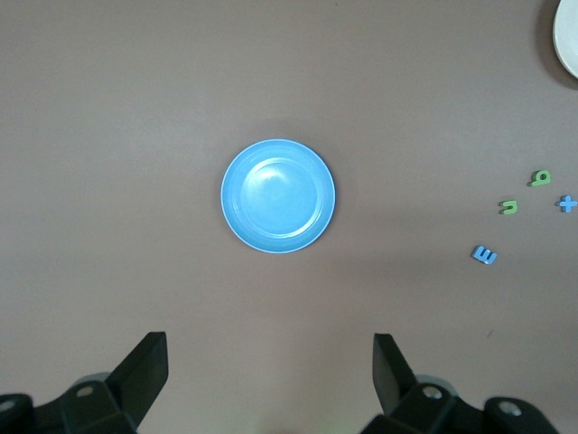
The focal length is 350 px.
1. For a 0.5 metres opening, is the blue plate near (277, 190) narrow enough? Yes or no?
yes
